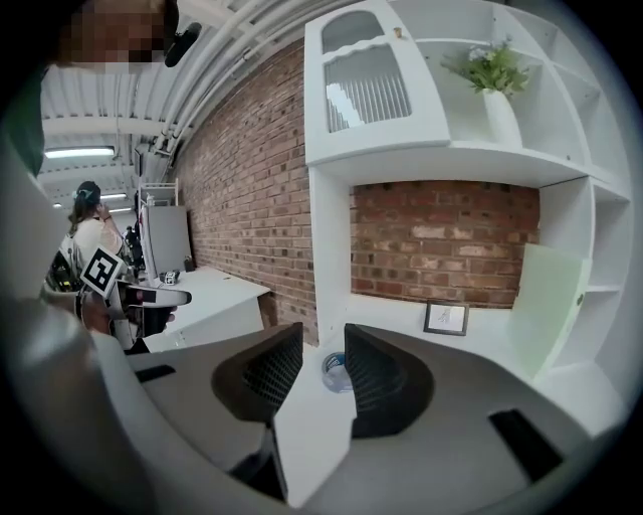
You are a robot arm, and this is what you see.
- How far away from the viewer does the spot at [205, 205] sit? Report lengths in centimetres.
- 136.5 cm
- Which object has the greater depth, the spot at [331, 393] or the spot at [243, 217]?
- The spot at [243, 217]
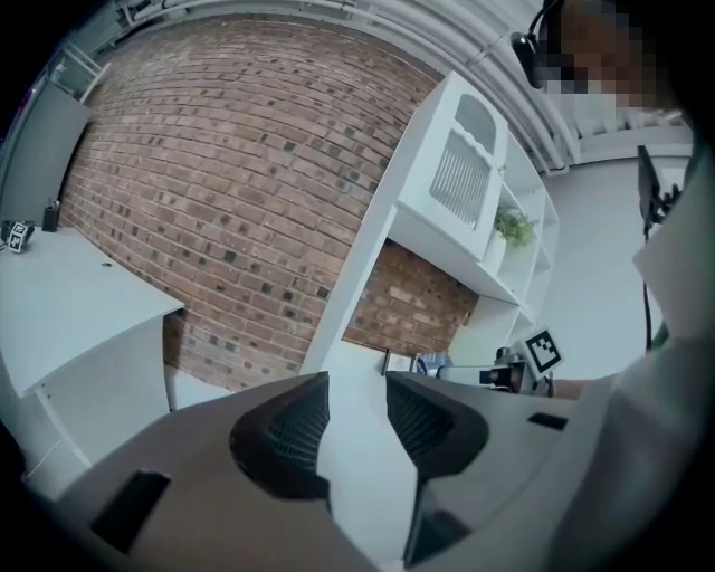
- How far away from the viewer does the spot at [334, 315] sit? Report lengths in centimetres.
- 44.6 cm
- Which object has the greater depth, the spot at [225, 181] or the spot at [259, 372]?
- The spot at [259, 372]
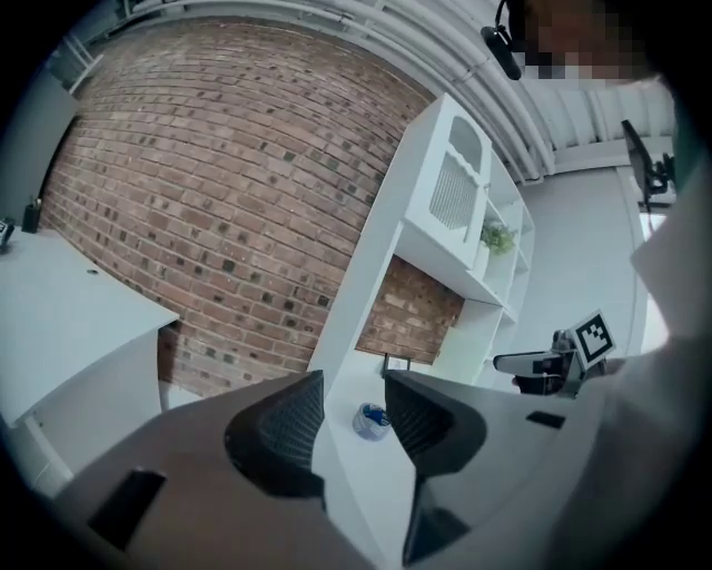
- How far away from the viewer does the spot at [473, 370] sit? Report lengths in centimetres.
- 63.4 cm
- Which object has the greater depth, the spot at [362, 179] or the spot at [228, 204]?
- The spot at [362, 179]
